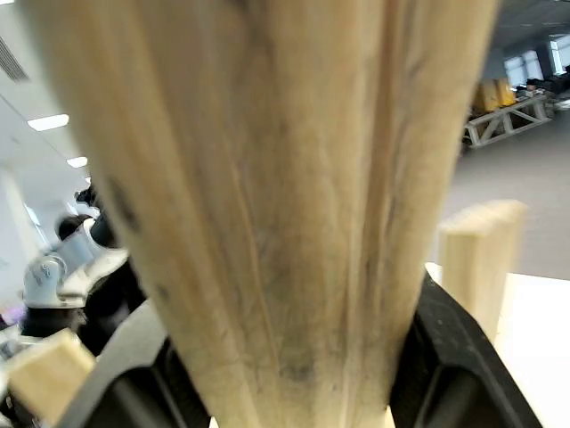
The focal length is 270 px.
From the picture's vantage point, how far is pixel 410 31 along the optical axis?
1.48 inches

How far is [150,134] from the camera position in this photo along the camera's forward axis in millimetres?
41

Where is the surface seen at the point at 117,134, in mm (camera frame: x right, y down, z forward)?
(-26, -14, 40)

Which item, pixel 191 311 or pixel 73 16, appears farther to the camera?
pixel 191 311

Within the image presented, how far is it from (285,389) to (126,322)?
0.039 m

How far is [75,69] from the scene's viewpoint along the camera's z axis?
3.7 centimetres

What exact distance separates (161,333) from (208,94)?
49mm

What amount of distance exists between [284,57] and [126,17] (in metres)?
0.021

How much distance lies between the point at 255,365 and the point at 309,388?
1.4 cm

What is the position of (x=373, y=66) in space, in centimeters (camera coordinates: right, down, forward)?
(1.2, -2.3, 3.9)

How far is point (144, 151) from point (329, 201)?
0.100 feet

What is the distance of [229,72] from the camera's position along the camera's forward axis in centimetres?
3.8

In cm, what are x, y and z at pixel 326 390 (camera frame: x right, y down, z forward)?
(0.8, 3.7, 6.2)

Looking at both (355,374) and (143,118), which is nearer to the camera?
(143,118)

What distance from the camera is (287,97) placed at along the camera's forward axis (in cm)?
4.0

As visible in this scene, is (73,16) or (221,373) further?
(221,373)

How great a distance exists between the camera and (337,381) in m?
0.061

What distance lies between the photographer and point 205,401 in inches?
2.43

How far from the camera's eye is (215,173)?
1.71 inches

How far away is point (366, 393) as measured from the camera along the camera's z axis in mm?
63

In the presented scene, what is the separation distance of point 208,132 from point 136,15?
0.64 inches
